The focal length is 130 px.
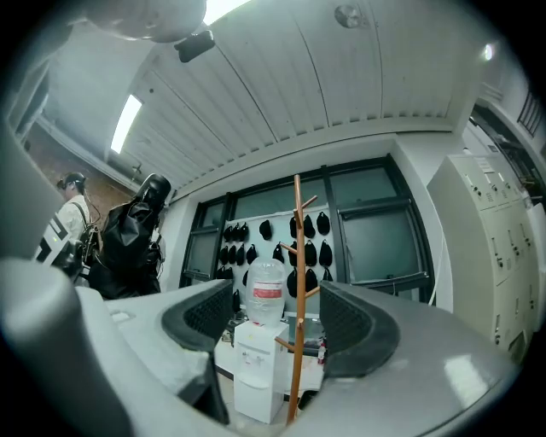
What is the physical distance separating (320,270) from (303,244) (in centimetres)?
91.1

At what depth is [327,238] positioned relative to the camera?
133.8 cm

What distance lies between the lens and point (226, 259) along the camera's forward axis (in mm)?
1794

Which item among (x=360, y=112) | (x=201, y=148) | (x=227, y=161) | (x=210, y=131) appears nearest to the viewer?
(x=360, y=112)

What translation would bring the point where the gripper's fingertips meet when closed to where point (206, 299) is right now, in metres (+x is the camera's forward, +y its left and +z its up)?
(-0.041, 0.033, 0.005)

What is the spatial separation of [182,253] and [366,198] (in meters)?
3.132

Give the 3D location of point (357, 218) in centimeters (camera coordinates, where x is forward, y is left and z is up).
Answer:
(128.6, -93.5, 1.0)

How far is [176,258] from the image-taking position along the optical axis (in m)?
2.029

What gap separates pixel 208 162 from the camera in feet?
6.612

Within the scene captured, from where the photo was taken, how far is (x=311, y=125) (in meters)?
1.391

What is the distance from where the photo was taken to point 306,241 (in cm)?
141.7

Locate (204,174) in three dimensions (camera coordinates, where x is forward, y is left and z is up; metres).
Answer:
(2.294, 1.342, 0.873)

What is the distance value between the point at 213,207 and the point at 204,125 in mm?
1648

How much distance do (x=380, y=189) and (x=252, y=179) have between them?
1.819 meters

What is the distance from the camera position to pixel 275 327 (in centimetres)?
71.3

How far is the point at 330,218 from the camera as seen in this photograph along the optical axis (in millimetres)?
1337

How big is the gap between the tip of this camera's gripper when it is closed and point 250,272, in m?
0.849

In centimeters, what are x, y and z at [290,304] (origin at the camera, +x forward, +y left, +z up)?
(124.4, -19.2, -92.3)

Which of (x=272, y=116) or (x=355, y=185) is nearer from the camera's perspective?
(x=272, y=116)

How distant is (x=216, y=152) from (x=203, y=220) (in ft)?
4.890

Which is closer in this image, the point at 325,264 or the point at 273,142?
the point at 325,264

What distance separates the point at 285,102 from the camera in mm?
1161

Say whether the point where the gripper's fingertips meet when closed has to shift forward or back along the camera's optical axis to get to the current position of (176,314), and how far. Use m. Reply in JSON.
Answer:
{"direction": "back", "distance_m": 0.059}

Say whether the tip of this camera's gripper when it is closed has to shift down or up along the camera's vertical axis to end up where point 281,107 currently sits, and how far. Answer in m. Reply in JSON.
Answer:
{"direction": "up", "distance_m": 1.336}

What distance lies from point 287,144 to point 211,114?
1074 millimetres

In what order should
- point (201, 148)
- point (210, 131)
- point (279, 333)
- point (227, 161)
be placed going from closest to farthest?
point (279, 333)
point (210, 131)
point (201, 148)
point (227, 161)

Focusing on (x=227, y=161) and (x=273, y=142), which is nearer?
(x=273, y=142)
